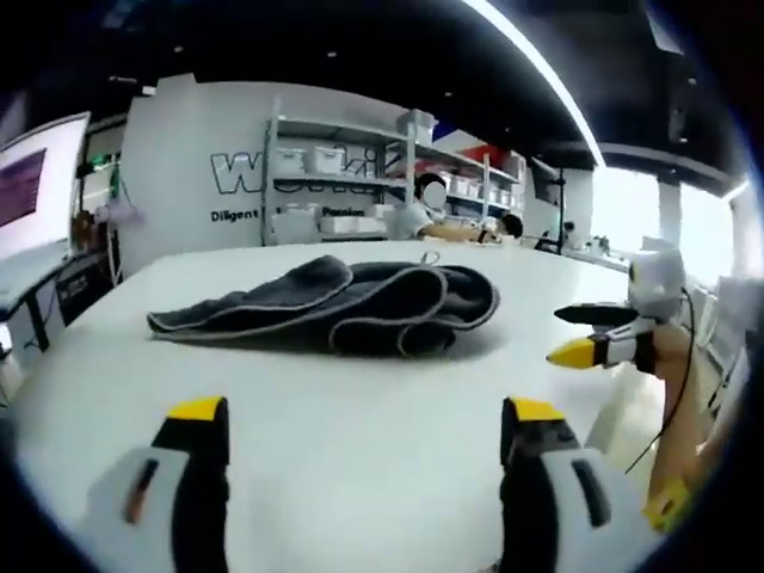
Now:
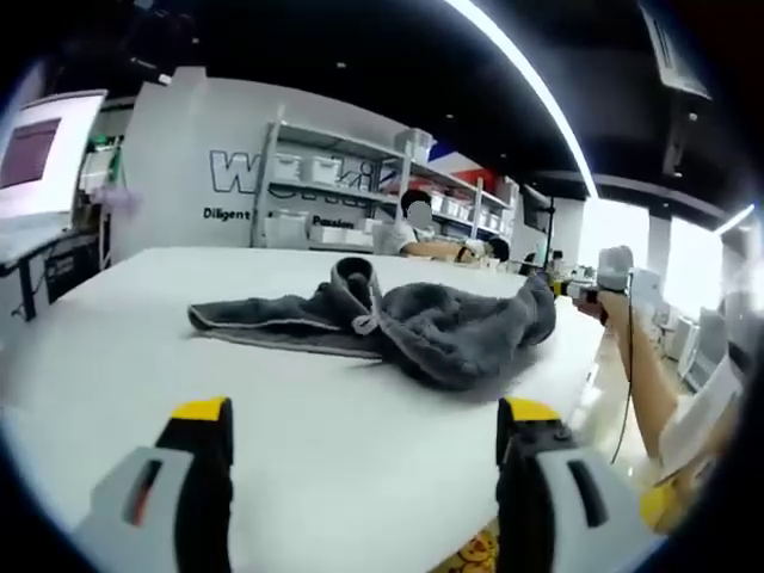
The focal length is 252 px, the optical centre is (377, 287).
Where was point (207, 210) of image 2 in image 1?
[214, 214]
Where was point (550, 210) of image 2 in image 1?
[560, 182]
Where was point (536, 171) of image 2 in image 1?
[542, 143]
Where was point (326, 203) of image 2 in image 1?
[334, 193]
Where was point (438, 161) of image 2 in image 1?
[442, 141]
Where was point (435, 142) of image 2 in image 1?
[436, 122]
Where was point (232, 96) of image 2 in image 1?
[225, 98]
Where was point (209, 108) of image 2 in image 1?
[204, 113]
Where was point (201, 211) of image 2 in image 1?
[208, 215]
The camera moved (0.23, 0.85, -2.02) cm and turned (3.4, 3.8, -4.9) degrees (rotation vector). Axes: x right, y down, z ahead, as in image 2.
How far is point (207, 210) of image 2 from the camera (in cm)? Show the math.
Match in image 1: (214, 214)
Lens distortion: too large to triangulate
Depth ≈ 209.4 cm
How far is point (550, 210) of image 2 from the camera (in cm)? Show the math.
Match in image 1: (560, 182)
Lens distortion: too large to triangulate
Depth ≈ 180.4 cm
